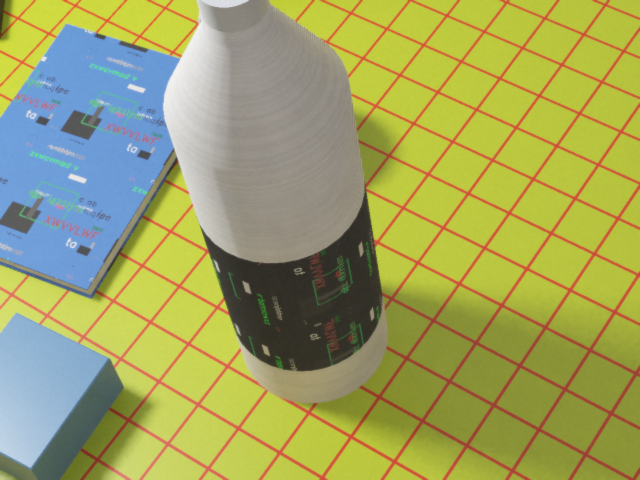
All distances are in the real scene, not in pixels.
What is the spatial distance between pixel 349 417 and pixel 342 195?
0.187 metres

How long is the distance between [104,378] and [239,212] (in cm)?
20.1

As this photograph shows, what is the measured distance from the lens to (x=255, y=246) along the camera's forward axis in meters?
0.724

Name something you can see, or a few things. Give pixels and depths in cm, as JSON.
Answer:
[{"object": "bottle", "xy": [280, 197], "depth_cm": 68.9}]

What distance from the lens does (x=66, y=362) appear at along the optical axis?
0.855 meters

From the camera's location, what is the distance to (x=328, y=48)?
2.277ft

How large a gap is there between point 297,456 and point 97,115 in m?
0.281

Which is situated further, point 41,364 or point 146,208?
point 146,208

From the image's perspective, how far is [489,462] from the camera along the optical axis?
832 millimetres

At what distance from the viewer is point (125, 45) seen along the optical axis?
1.015 meters

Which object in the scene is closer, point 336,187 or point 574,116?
point 336,187

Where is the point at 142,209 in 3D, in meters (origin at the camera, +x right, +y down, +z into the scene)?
(-0.113, -0.019, 0.950)

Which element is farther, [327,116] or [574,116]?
[574,116]

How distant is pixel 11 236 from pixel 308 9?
26.0 centimetres

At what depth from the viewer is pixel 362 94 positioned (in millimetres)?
984

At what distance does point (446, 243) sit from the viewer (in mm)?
914

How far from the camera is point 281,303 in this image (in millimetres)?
769

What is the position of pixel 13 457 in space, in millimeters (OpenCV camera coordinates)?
(-170, 121, 826)
